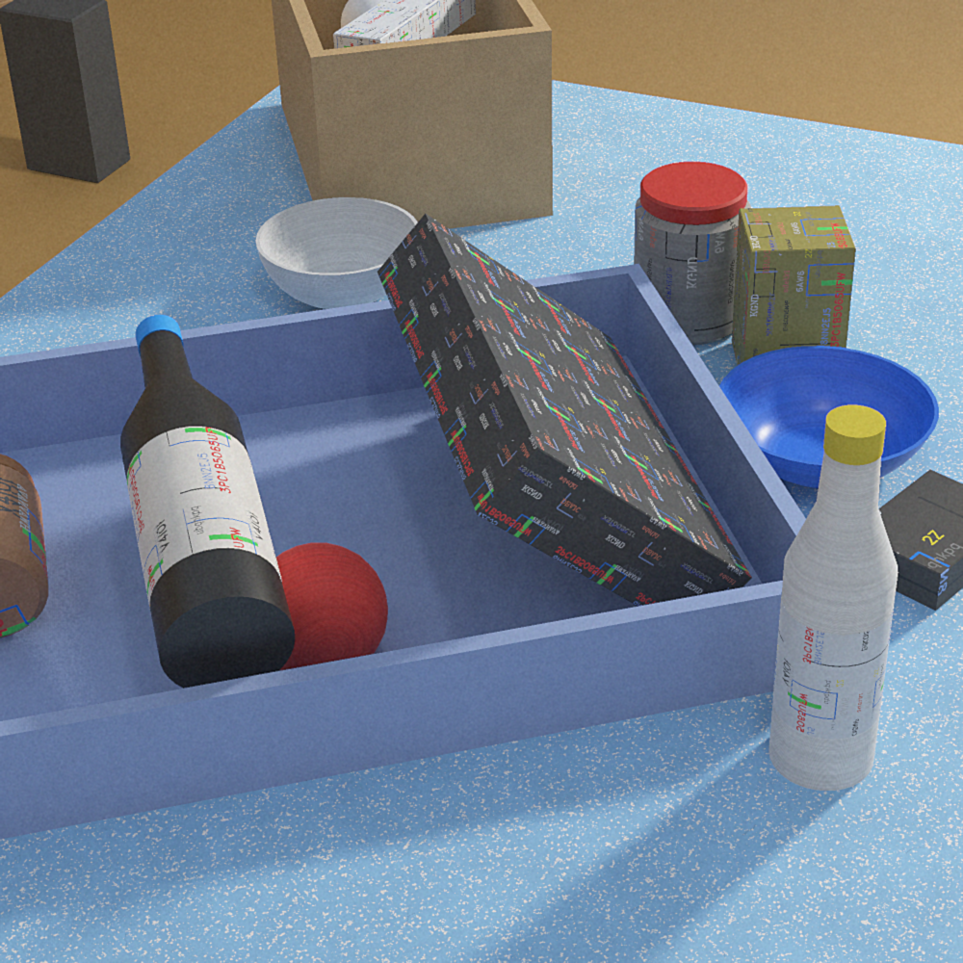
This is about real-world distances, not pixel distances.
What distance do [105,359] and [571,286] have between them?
0.34 metres

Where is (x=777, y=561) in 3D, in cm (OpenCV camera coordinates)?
(18.5, 5.0, 117.2)

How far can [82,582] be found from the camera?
1.23 metres

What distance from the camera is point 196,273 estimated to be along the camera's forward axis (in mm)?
1574

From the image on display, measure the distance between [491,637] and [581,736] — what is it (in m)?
0.09

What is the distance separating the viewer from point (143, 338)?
1.24 m

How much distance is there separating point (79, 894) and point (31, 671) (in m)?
0.19

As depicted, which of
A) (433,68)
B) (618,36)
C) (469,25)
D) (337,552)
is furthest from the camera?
(618,36)

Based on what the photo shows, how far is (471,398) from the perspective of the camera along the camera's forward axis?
44.66 inches

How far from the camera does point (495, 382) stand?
3.678 feet

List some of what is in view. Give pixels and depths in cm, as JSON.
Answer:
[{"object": "jar", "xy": [691, 243], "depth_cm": 139.8}, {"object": "bottle", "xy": [200, 525], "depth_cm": 105.8}]

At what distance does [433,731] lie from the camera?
3.545 feet

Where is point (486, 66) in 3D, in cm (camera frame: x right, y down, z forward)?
(0.4, -34.2, 154.7)

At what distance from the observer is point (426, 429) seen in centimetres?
136.6

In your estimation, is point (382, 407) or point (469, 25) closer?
point (382, 407)

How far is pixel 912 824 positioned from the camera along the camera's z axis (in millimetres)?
1037

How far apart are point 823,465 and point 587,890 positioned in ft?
0.85

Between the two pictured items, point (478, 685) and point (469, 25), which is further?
point (469, 25)
